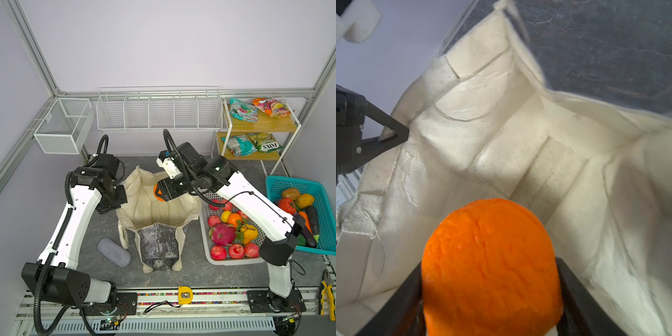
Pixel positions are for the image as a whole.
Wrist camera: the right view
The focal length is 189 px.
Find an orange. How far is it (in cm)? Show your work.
Position in the image: (489, 255)
Endpoints: (421, 267), (556, 267)
Size in pixels = 556 − 421 = 135 px
Physical size ≈ 5.5 cm
Distance = focal length × physical size / size in pixels = 189 × 5.5 / 135 = 7.7 cm
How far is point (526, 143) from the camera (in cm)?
33.8
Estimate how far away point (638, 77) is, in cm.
35.3
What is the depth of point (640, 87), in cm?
34.9
